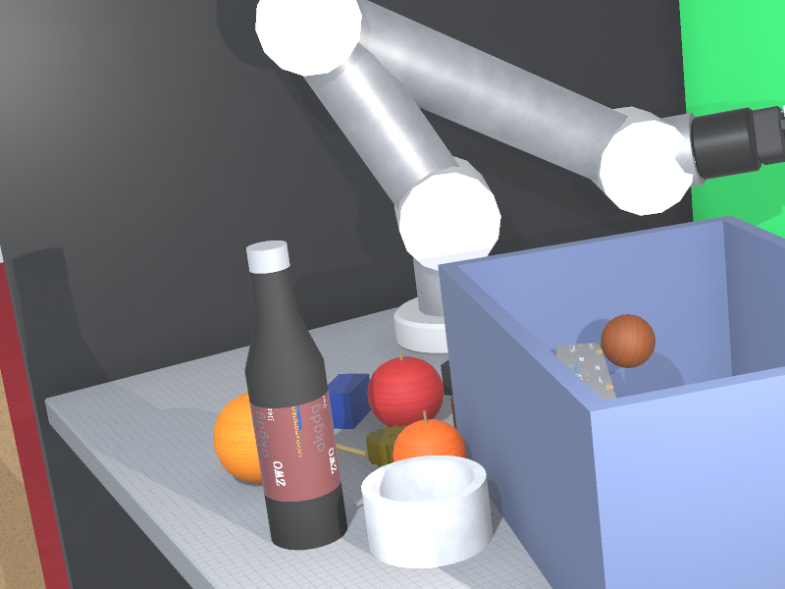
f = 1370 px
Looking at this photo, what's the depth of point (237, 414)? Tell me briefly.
Looks like 114.5 centimeters.
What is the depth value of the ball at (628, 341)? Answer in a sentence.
It's roughly 107.1 centimeters from the lens.
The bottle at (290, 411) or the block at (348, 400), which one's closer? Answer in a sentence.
It looks like the bottle is nearer.
